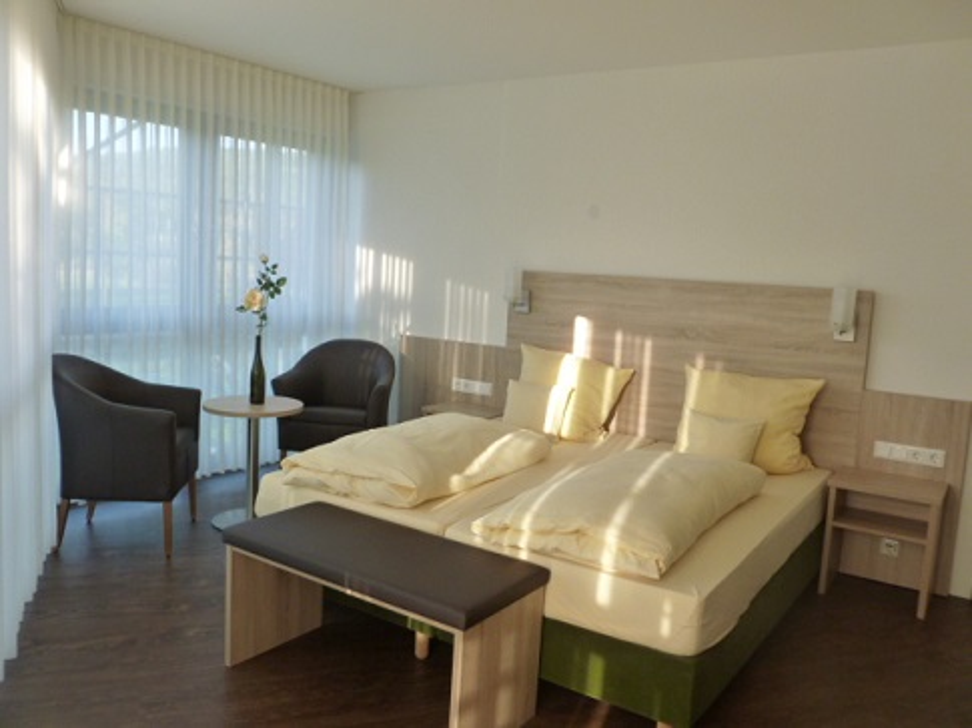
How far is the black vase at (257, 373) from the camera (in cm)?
420.6
